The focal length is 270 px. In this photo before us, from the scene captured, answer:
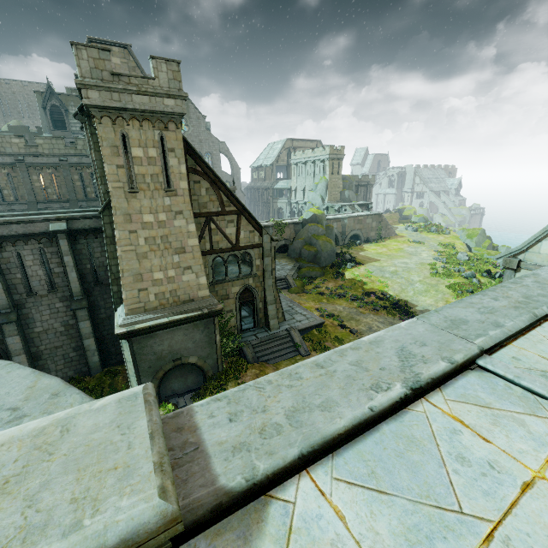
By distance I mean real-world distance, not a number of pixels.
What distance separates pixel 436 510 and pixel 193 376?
54.8ft

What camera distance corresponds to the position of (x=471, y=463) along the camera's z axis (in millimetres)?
1685

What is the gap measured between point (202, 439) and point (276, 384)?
668 millimetres

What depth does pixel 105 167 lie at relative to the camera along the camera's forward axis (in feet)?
39.4

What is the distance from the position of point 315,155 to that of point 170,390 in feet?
177

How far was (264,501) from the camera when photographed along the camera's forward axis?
1.51m

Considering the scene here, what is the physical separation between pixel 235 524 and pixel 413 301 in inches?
1192

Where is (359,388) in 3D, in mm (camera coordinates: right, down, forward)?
(651, 873, 2094)

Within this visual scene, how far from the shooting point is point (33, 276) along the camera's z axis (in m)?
15.2

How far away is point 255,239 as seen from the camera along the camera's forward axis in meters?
19.0

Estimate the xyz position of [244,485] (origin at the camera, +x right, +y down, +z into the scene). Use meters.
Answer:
(-0.16, 1.13, 1.46)

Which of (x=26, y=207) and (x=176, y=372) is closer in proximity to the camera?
(x=176, y=372)

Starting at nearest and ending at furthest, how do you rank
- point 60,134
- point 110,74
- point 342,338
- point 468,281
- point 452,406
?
point 452,406
point 110,74
point 342,338
point 468,281
point 60,134

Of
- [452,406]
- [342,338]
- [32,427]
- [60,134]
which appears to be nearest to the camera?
[32,427]

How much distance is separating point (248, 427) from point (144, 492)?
0.71 meters

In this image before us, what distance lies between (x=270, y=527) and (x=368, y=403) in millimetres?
960

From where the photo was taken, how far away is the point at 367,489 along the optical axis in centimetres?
156

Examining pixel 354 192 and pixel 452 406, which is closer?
pixel 452 406

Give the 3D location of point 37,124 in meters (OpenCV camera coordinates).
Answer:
(-56.38, -35.58, 65.25)

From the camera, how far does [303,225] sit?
41.4 meters

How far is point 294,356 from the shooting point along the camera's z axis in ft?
63.8

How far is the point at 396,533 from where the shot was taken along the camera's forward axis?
1.36 m
